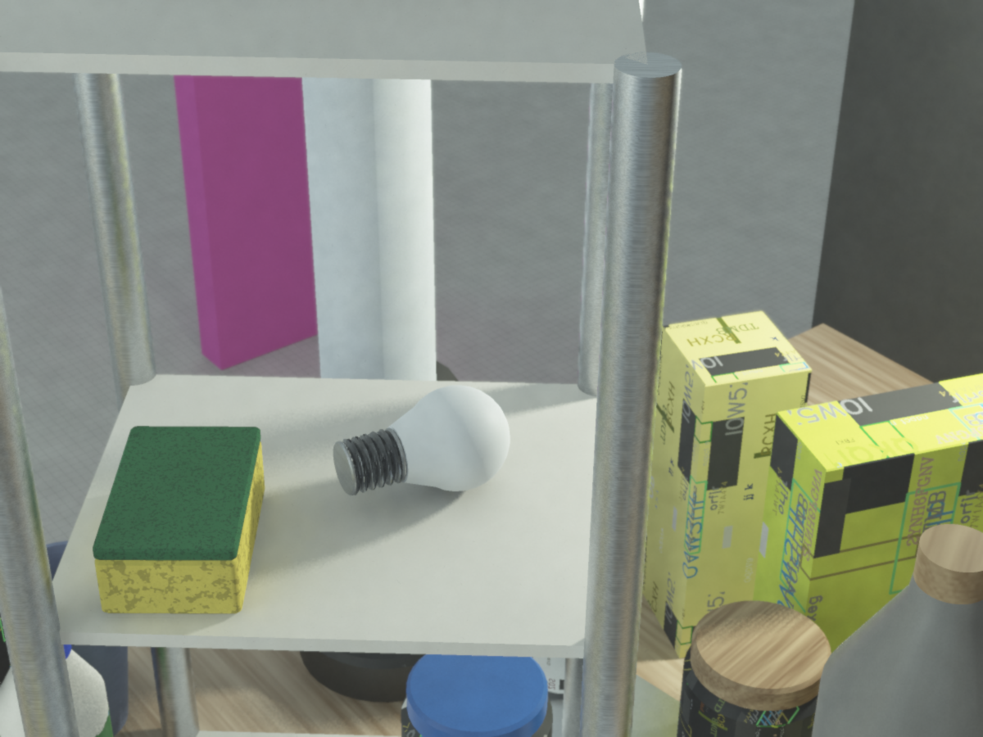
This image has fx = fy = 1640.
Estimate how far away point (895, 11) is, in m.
1.22
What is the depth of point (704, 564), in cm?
99.8
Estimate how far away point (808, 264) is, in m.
3.10
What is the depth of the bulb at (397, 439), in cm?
73.5
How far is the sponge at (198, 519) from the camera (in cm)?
72.5
